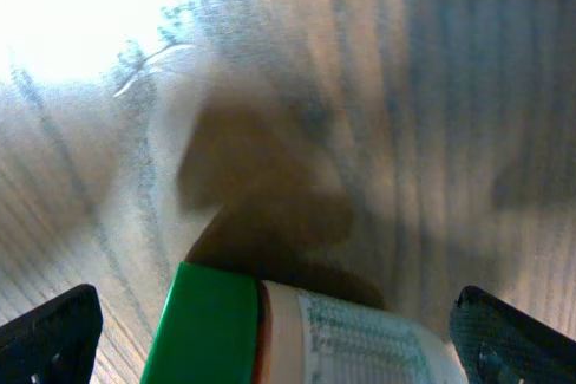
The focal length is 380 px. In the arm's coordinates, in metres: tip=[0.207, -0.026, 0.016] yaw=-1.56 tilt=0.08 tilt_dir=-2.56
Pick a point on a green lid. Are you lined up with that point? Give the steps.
Green lid: pixel (205, 337)
Going straight down, the gripper lands at: (269, 307)
Error right in the image: about -0.015 m
Error up in the image: about -0.004 m
Image right, in the arm's axes = (cos(yaw), sin(yaw)) = (cos(-1.56), sin(-1.56)) = (0.011, -1.000)
Image up, in the arm's axes = (-sin(yaw), cos(yaw)) = (1.000, 0.011)
Move = error right * image right + error up * image up = -0.015 * (0.011, -1.000) + (-0.004) * (1.000, 0.011) = (-0.004, 0.015) m
New position = tip + move = (0.207, -0.026) + (-0.004, 0.015) = (0.203, -0.011) m
Length of the move = sqrt((-0.004)^2 + 0.015^2) = 0.016 m
Lined up (within 0.02 m)? 0.016 < 0.02, so yes
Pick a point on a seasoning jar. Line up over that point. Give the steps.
Seasoning jar: pixel (250, 331)
Going straight down, the gripper lands at: (269, 307)
Error right in the image: about -0.004 m
Error up in the image: about -0.005 m
Image right, in the arm's axes = (cos(yaw), sin(yaw)) = (cos(-1.56), sin(-1.56)) = (0.011, -1.000)
Image up, in the arm's axes = (-sin(yaw), cos(yaw)) = (1.000, 0.011)
Move = error right * image right + error up * image up = -0.004 * (0.011, -1.000) + (-0.005) * (1.000, 0.011) = (-0.005, 0.004) m
New position = tip + move = (0.207, -0.026) + (-0.005, 0.004) = (0.202, -0.022) m
Length of the move = sqrt((-0.005)^2 + 0.004^2) = 0.006 m
Lined up to begin with (within 0.02 m)? 0.006 < 0.02, so yes
